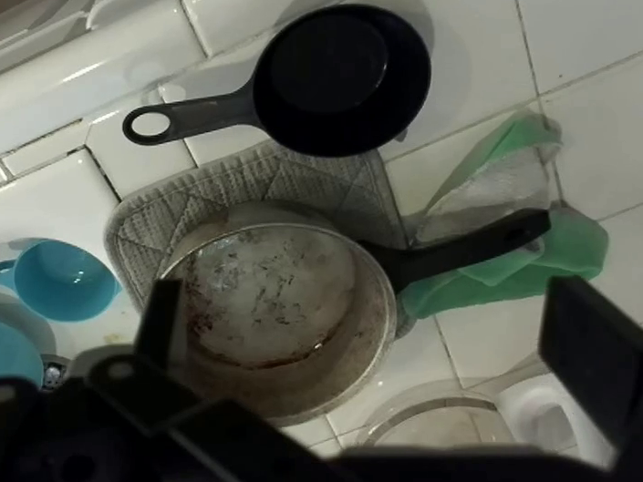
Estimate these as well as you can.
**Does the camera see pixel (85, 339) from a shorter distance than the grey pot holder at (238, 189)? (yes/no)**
no

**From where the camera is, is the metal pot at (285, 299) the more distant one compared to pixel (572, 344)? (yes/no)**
yes

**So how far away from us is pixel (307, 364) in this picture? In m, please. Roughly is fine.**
0.50 metres

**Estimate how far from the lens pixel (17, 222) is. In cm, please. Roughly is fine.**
43 centimetres

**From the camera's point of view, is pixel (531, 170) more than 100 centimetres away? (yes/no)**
no

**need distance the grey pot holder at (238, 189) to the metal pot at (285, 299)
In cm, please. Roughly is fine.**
9 centimetres

